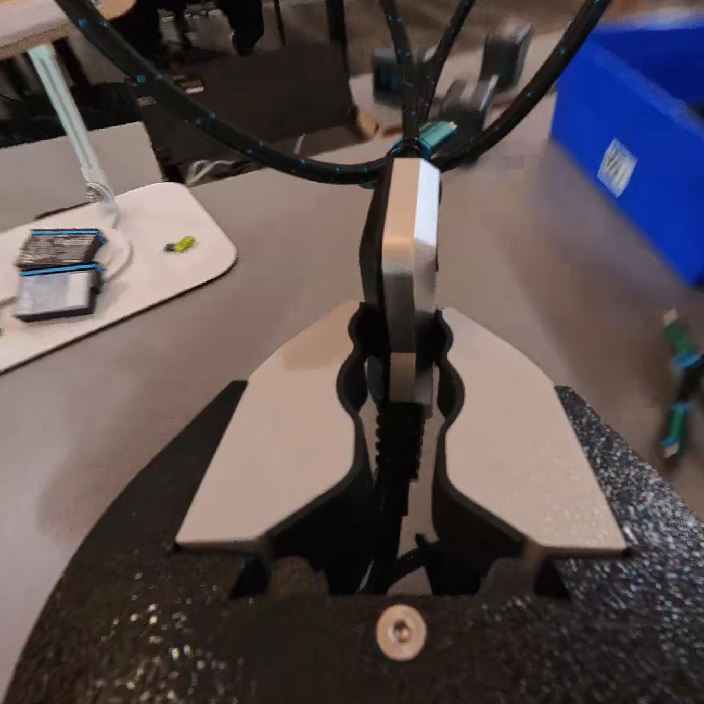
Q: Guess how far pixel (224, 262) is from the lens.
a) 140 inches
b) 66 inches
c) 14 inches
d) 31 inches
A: c
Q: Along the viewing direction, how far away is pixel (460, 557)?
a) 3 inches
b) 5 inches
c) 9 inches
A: a
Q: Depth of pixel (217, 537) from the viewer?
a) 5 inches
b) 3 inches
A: b
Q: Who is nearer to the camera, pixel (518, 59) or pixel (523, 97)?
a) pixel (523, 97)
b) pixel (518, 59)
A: a
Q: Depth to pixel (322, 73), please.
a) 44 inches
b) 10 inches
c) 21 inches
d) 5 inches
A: c
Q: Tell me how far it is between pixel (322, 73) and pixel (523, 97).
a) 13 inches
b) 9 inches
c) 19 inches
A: c
